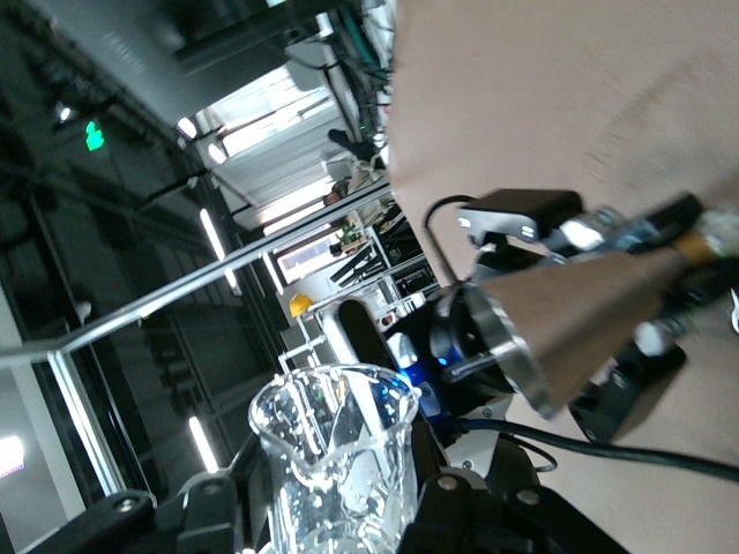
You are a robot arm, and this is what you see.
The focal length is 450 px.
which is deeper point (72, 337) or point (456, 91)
Point (72, 337)
